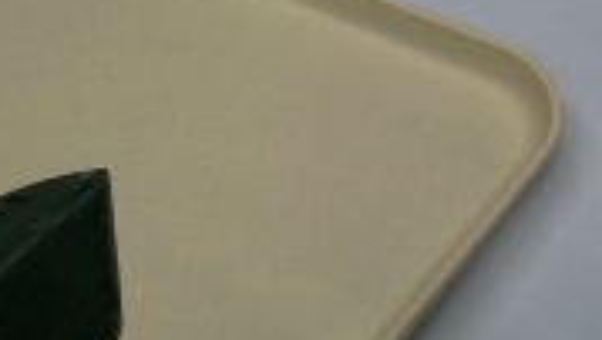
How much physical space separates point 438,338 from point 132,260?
8.4 cm

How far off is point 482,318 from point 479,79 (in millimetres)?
84

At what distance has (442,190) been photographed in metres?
0.20

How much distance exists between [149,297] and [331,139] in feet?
0.23

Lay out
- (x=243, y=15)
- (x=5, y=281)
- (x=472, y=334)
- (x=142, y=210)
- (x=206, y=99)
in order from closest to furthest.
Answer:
1. (x=5, y=281)
2. (x=472, y=334)
3. (x=142, y=210)
4. (x=206, y=99)
5. (x=243, y=15)

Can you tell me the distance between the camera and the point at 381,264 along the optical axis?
0.630 ft

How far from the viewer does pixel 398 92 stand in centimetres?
23.4

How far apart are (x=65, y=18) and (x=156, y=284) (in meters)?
0.13

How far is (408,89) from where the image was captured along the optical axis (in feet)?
0.77

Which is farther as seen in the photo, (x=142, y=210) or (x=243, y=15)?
(x=243, y=15)

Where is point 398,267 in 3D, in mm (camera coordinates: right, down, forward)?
(26, 25, 191)

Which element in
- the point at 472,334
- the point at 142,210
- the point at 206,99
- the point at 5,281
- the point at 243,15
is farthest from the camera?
the point at 243,15

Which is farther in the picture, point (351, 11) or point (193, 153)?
point (351, 11)

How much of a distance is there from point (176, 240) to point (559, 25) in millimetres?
154

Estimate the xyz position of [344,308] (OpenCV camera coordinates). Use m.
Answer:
(0.011, 0.034, 0.185)

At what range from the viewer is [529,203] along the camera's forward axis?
0.20 m

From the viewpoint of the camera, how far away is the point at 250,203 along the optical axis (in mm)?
213

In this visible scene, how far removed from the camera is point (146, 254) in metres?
0.21

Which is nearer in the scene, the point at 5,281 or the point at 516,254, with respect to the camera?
the point at 5,281

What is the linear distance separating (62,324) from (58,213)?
11 millimetres

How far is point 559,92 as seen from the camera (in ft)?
0.69

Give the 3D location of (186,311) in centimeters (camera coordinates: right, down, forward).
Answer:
(-2.8, 3.5, 19.2)

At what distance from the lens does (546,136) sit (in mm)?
204
